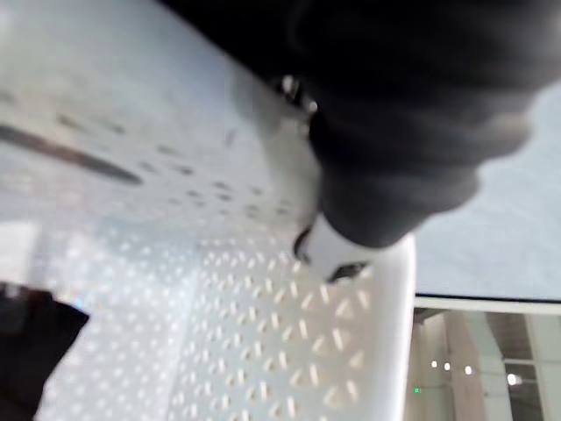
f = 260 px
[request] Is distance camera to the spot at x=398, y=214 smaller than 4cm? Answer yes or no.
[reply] No.
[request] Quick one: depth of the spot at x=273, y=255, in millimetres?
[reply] Somewhere near 138mm.
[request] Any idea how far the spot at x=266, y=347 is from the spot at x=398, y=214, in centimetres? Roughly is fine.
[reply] My estimate is 10cm.
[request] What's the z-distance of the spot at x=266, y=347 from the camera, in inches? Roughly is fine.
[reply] The depth is 5in.
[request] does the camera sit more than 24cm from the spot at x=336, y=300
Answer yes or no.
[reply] No.
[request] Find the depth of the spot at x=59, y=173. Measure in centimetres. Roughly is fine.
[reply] About 9cm.
